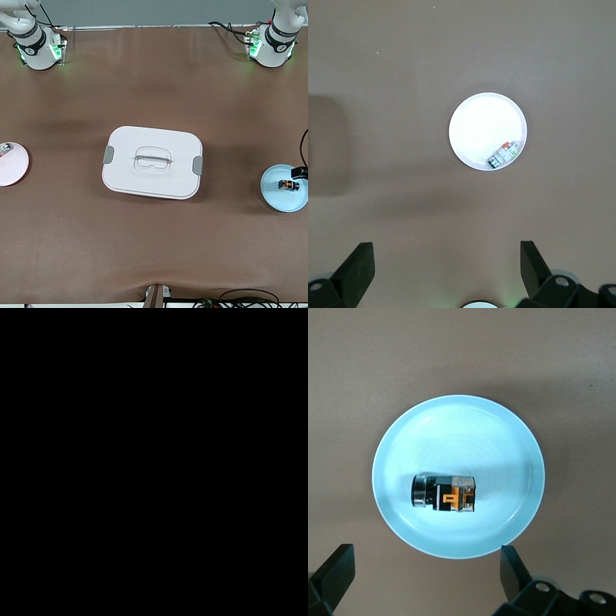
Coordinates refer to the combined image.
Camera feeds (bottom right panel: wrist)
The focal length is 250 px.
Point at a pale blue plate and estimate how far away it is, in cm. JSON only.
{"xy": [518, 442], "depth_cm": 26.5}
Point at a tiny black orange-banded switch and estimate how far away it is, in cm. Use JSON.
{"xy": [445, 493], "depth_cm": 25.3}
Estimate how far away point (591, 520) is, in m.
0.30
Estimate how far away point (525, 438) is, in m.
0.26
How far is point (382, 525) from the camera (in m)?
0.31
